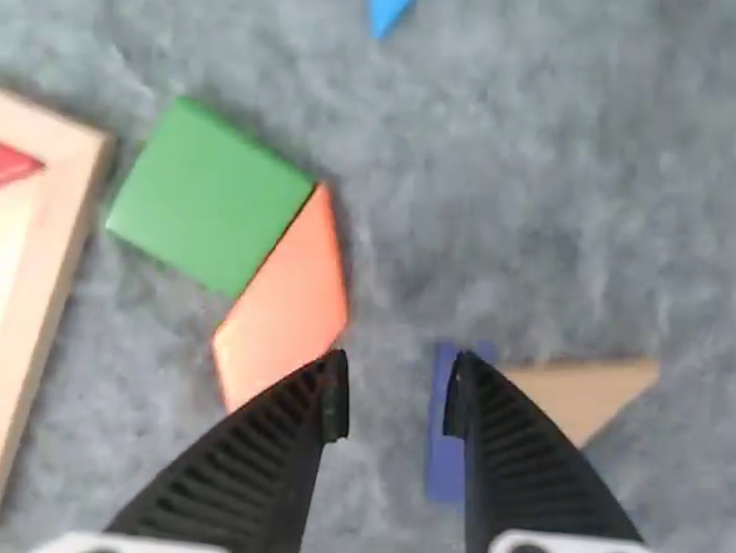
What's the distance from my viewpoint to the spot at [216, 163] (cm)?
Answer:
About 13.3 cm
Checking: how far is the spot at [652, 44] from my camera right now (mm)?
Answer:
About 137 mm
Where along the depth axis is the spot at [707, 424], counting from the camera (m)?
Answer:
About 0.161 m
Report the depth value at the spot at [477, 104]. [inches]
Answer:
About 5.5 in
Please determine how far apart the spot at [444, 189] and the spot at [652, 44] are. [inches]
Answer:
About 2.4 in
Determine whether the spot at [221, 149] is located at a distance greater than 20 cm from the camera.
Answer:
Nope
